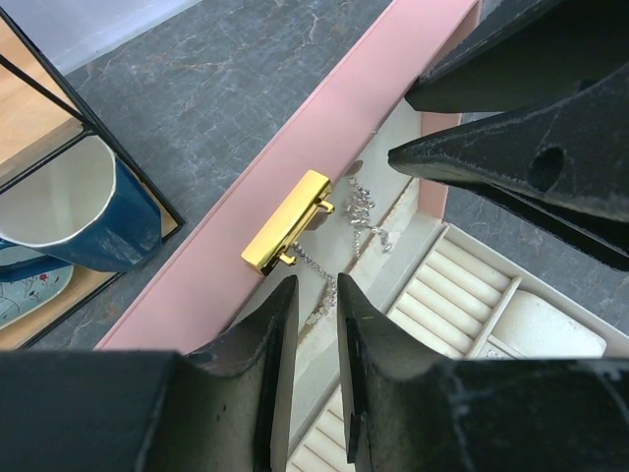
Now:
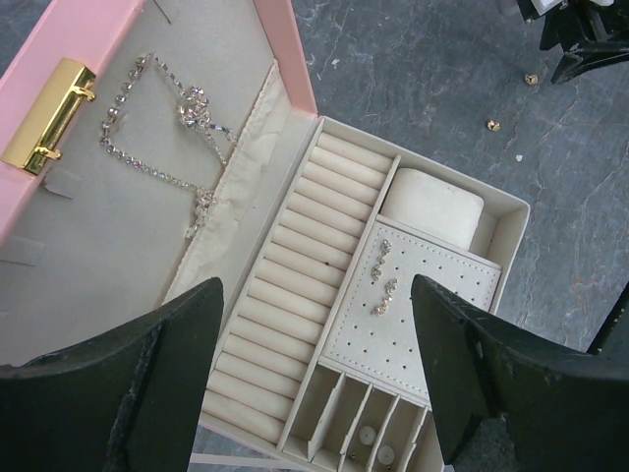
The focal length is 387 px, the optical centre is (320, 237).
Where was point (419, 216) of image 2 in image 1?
[534, 346]
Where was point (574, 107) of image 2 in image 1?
out of view
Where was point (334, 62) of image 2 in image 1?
hidden
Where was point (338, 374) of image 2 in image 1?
out of view
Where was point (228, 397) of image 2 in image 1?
out of view
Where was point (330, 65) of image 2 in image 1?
hidden
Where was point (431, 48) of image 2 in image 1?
hidden
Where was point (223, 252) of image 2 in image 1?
[330, 342]
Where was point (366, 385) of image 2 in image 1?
out of view
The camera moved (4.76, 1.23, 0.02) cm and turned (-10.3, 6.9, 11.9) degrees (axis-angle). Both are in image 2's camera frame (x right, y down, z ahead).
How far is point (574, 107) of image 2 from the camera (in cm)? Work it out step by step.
In image 1: out of view, so can't triangulate
Estimated depth ≈ 38.7 cm
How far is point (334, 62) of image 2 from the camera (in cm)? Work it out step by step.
In image 1: hidden, so can't triangulate
Estimated depth ≈ 38.0 cm
